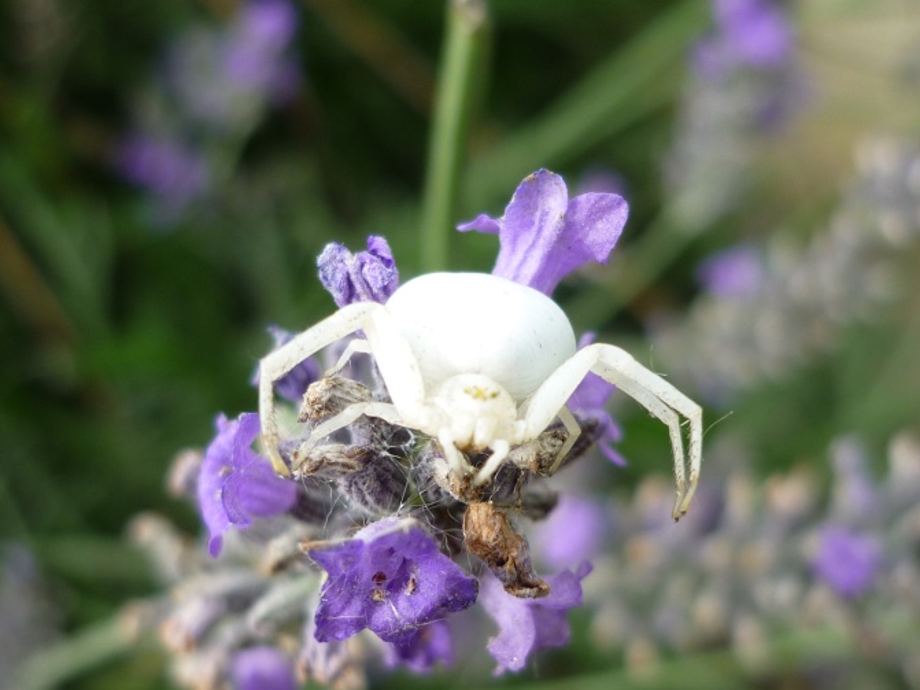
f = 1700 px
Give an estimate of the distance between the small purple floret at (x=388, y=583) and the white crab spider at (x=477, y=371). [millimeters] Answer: Approx. 10 mm
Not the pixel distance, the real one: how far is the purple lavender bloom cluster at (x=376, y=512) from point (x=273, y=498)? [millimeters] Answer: Approx. 5 mm
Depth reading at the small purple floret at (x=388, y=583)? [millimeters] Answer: Approx. 74 mm
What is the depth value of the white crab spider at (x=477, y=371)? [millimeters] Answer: Approx. 75 mm
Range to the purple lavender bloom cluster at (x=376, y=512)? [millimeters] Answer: Approx. 79 mm
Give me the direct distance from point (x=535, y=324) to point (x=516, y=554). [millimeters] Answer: Approx. 10 mm
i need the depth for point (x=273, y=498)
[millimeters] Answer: Approx. 81 mm
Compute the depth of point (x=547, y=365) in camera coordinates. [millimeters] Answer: Approx. 75 mm
